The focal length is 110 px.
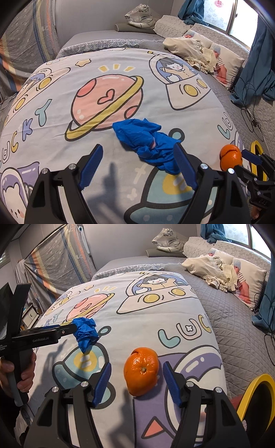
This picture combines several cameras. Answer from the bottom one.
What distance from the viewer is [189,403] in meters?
0.053

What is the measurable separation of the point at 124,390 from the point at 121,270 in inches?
51.85

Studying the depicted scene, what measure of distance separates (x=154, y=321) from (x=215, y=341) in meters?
0.147

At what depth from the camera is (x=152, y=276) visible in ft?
1.274

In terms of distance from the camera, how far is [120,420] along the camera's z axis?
0.353 feet

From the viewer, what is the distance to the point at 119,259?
1.664 metres

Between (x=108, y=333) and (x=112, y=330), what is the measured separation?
0.034 feet

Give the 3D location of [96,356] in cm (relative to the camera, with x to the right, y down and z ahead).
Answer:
(-7.7, 3.9, 18.7)

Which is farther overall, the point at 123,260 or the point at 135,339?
the point at 123,260

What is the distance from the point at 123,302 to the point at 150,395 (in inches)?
9.61

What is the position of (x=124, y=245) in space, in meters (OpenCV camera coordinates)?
(-0.259, -1.770, 1.501)

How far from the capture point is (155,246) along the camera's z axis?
149.9cm

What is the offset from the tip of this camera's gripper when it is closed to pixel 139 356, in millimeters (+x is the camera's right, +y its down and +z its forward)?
(1, -11, 2)

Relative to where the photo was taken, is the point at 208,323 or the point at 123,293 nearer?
the point at 208,323

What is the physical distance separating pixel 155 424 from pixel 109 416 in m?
0.062

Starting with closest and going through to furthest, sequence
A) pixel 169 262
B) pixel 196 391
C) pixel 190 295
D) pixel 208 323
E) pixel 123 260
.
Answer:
pixel 196 391, pixel 208 323, pixel 190 295, pixel 169 262, pixel 123 260

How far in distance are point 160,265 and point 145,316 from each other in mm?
1177

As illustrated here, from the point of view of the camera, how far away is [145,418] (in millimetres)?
106

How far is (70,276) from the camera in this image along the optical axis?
141.0cm

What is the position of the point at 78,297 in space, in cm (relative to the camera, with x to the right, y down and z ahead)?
(-25.4, -16.7, 38.6)

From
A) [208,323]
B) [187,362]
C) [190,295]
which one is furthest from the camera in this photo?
[190,295]

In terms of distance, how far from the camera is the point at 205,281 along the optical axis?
2.055ft

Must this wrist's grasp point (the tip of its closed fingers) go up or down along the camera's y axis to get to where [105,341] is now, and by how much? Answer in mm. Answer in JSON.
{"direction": "up", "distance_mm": 26}

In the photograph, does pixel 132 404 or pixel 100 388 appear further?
pixel 132 404

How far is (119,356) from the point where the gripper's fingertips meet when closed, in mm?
58

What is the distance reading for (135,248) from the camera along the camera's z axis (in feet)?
5.118

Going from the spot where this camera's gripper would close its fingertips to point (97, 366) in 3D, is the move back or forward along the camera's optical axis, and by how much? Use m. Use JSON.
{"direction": "forward", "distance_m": 0.044}
